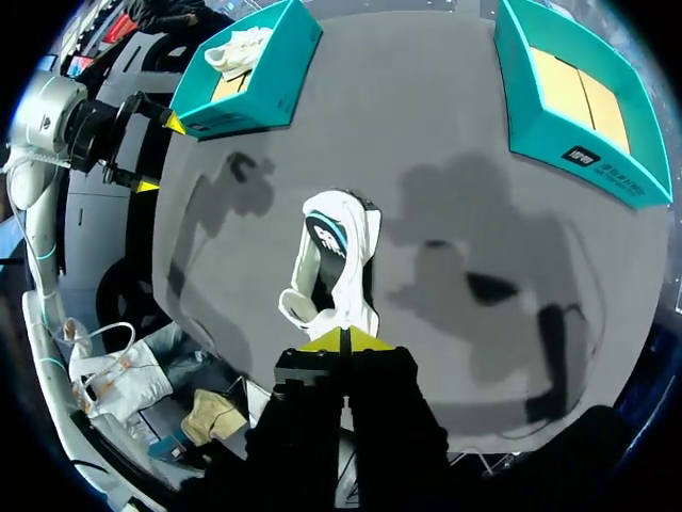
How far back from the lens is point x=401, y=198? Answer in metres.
0.336m
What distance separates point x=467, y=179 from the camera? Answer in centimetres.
29.8cm
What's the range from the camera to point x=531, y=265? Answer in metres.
0.265m
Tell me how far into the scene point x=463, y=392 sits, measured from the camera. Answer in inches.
12.0in
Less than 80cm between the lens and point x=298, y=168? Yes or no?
Yes
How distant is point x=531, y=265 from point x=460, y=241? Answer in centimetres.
13.0cm
